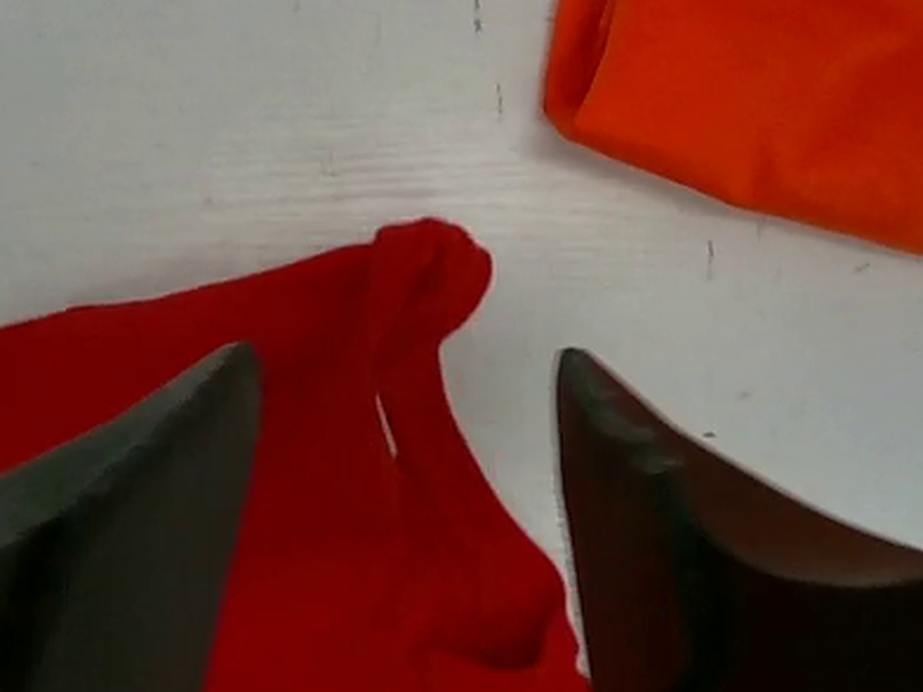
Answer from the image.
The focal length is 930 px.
- How far must I translate sideways so my jaws align with the red cloth near (392, 679)?
- 1.3 cm to the left, more or less.
- What's the depth of the red cloth near (392, 679) in this frame?
- The depth is 34.2 cm.
